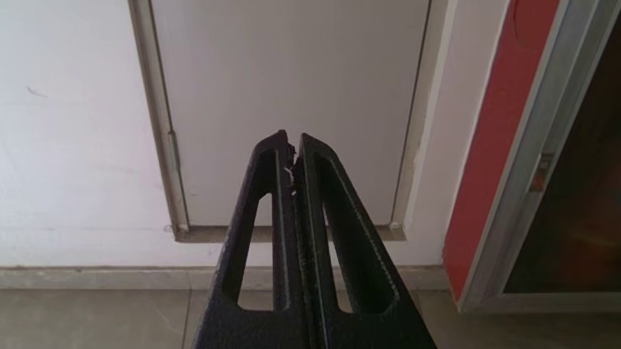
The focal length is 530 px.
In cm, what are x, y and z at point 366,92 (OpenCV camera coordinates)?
(10.8, -16.5, 108.2)

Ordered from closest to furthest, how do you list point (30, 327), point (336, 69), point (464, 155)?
1. point (336, 69)
2. point (464, 155)
3. point (30, 327)

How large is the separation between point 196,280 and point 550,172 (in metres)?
0.882

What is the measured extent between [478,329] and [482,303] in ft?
0.626

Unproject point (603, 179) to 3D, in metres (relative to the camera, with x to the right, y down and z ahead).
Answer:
(0.501, 0.008, 0.976)

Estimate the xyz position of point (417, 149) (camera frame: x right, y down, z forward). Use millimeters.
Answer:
(226, -56, 1177)

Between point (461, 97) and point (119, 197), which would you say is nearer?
point (461, 97)

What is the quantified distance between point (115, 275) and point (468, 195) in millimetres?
901

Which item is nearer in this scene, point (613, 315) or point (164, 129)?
point (164, 129)

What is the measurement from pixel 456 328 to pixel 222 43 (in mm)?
894

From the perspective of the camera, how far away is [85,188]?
1.172m

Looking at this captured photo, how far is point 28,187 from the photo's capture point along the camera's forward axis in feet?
3.803

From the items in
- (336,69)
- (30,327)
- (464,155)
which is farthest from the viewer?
(30,327)

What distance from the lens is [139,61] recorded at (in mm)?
970

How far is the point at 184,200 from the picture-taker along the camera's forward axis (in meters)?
1.252

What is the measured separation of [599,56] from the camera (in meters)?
0.810

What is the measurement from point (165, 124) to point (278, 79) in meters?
0.264

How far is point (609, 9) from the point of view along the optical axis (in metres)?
0.762

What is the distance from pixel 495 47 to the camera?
99.0 cm

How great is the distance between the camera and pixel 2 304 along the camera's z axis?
134.1cm

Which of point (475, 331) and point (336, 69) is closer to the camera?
point (336, 69)

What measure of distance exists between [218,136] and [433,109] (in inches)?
17.57

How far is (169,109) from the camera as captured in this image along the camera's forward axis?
1081mm
